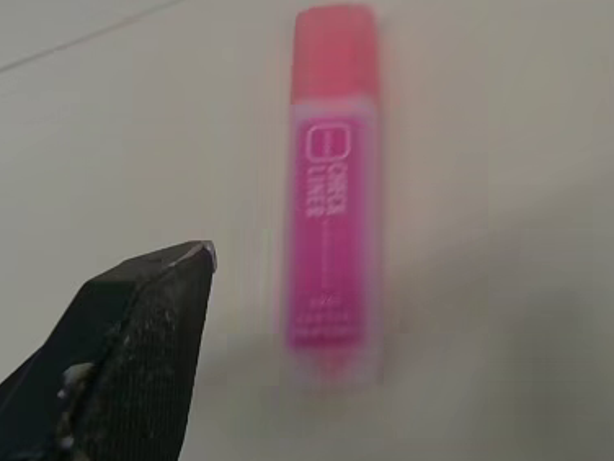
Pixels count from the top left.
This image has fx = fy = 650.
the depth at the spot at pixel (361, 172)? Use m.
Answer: approximately 0.161 m
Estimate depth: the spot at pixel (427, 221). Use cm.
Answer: approximately 16.5 cm
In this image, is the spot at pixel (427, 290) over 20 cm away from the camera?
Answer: no
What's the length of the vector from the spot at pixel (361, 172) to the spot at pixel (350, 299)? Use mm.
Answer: approximately 34 mm
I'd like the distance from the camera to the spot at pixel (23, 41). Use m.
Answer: approximately 0.226 m
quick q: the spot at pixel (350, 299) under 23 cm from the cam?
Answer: yes
